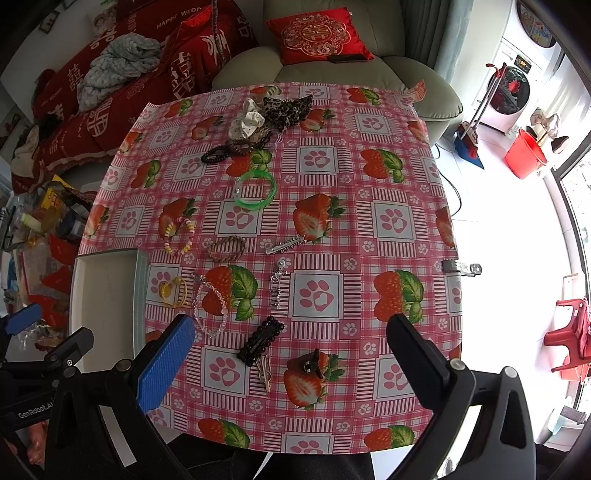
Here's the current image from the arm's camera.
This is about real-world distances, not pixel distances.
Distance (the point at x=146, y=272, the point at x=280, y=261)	24 cm
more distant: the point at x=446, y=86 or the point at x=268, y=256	The point at x=446, y=86
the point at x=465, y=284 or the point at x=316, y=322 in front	The point at x=316, y=322
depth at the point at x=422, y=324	29 cm
